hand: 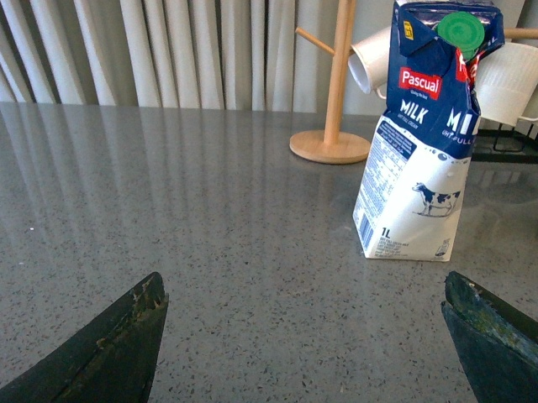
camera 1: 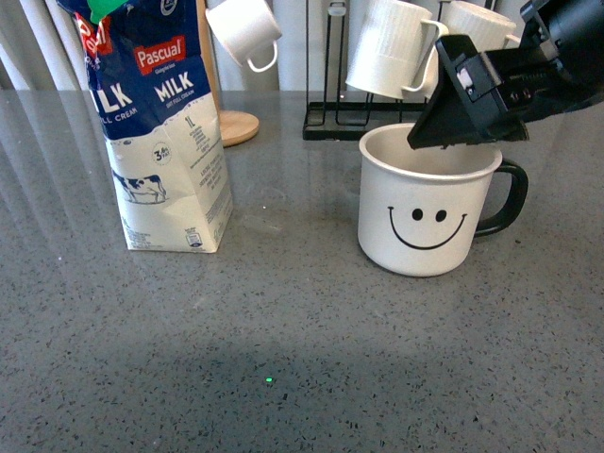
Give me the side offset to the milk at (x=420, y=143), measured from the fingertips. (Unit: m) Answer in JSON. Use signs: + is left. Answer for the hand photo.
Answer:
{"left_m": -0.101}
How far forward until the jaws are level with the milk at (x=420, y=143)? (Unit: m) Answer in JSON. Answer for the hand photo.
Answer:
{"answer_m": 0.153}
